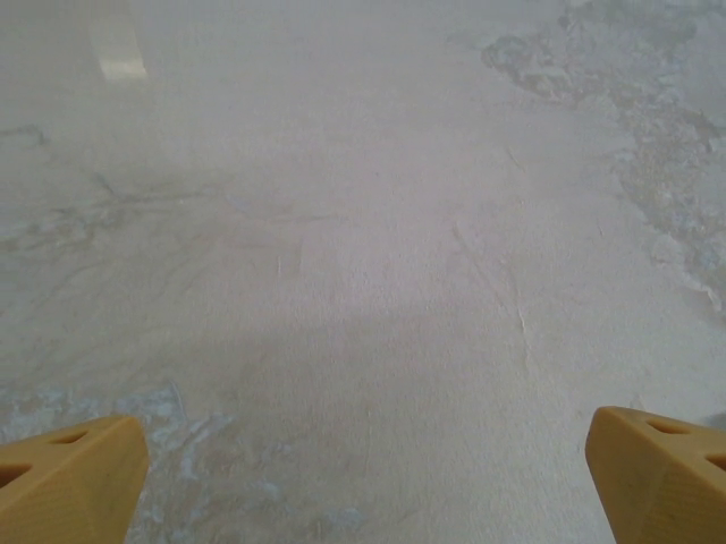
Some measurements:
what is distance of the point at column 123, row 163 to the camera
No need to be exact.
22 cm
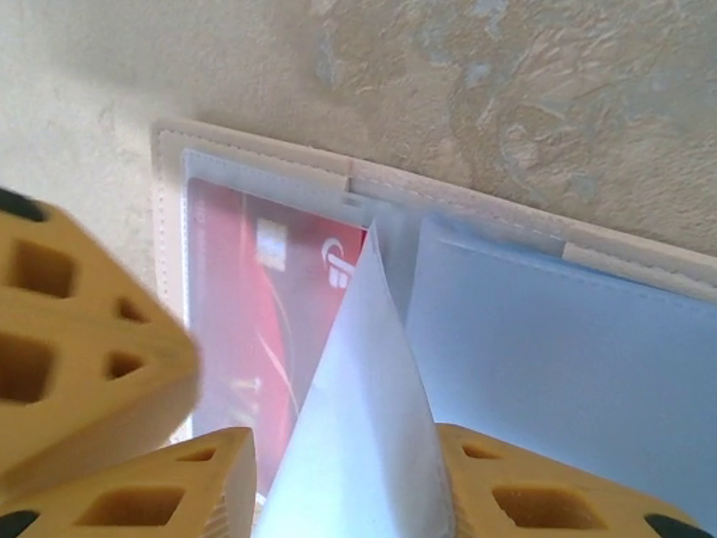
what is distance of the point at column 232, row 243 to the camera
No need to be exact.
14 cm
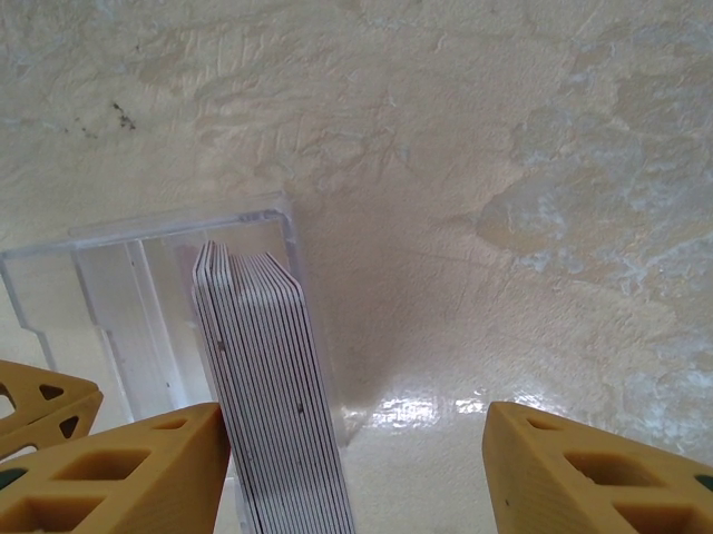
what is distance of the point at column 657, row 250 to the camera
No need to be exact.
14 cm
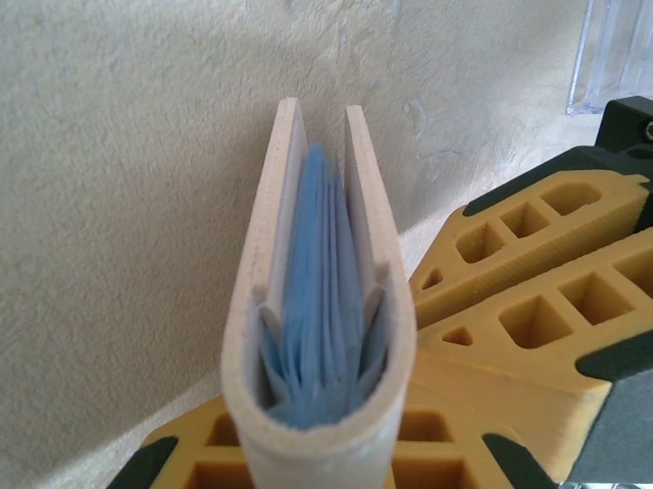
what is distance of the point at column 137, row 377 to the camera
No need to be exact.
8 cm
